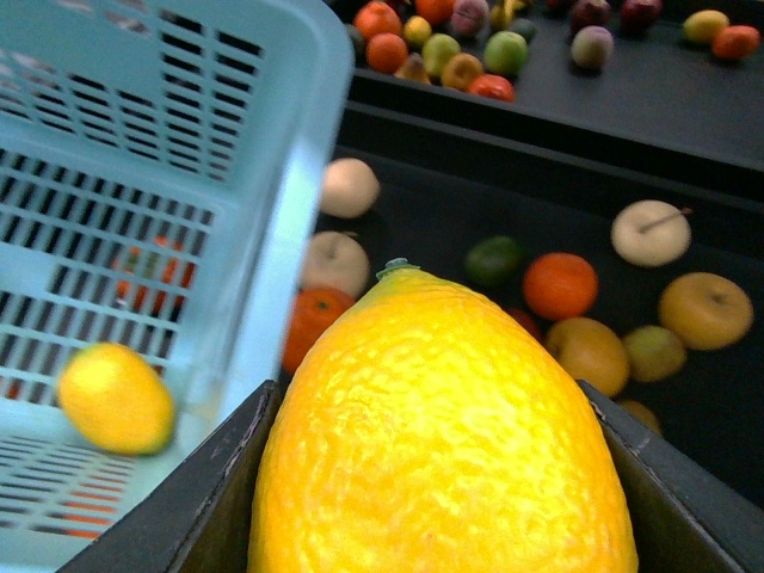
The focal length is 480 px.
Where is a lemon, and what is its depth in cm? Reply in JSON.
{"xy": [442, 407], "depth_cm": 6.5}
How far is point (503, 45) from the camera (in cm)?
99.9
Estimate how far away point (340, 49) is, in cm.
24.8
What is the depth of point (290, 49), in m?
0.257
